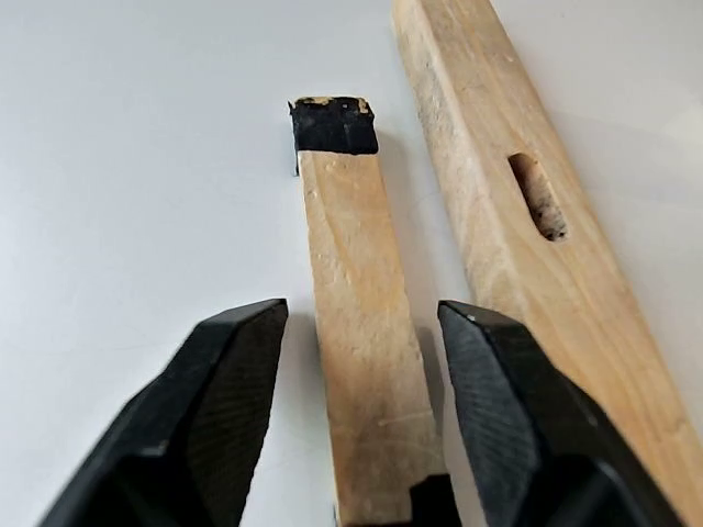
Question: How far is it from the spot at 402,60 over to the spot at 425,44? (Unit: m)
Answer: 0.025

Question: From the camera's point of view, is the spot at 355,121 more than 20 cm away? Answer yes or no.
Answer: no

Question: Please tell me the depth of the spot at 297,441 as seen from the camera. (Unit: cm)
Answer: 9.3

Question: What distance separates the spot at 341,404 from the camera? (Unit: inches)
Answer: 3.2

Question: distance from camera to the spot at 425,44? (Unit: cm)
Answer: 12.5

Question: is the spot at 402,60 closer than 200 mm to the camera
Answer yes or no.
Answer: yes

